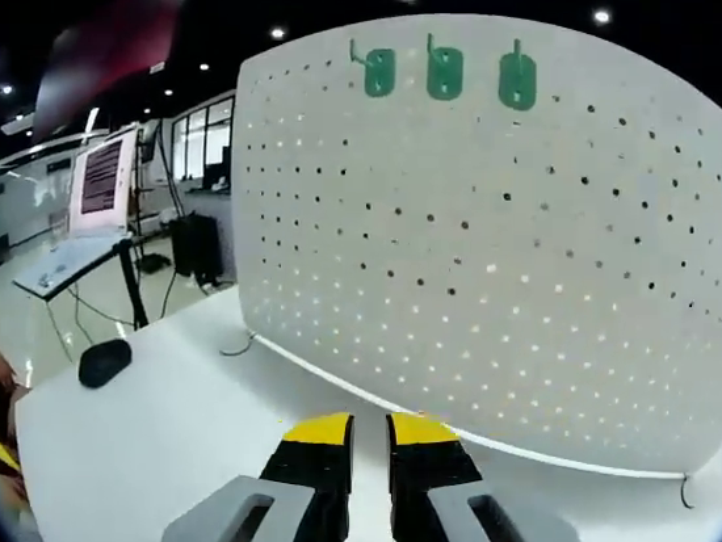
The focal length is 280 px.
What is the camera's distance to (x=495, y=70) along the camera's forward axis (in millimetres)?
134

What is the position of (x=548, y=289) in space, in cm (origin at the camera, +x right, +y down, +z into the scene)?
(13.0, 1.1, 16.1)

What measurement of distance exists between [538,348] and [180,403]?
1.171ft

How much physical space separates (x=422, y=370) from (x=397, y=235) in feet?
0.406

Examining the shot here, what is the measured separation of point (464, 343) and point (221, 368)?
0.933 feet

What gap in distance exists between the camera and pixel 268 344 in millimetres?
360

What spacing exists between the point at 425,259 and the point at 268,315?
0.713 ft

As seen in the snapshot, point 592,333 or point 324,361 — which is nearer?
point 592,333

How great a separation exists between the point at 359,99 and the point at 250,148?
0.144m

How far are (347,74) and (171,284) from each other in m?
2.605

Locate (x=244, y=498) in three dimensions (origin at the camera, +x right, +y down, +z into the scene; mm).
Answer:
(-28, 52, 44)

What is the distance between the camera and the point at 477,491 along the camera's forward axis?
47mm

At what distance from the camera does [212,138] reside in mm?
4322

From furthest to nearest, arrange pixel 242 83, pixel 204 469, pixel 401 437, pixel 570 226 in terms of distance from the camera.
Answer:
pixel 242 83 → pixel 204 469 → pixel 570 226 → pixel 401 437

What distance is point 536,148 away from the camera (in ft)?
0.459

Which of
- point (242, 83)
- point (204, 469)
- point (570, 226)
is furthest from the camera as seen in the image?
point (242, 83)

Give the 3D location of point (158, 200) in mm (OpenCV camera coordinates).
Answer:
(-3390, -1231, 3628)

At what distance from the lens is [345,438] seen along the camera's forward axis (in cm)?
8.1

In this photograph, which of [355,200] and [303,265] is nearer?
[355,200]

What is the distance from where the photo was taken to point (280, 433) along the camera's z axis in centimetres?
22.9

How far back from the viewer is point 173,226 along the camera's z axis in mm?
2092

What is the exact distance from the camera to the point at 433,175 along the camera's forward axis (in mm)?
183

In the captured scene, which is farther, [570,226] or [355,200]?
[355,200]
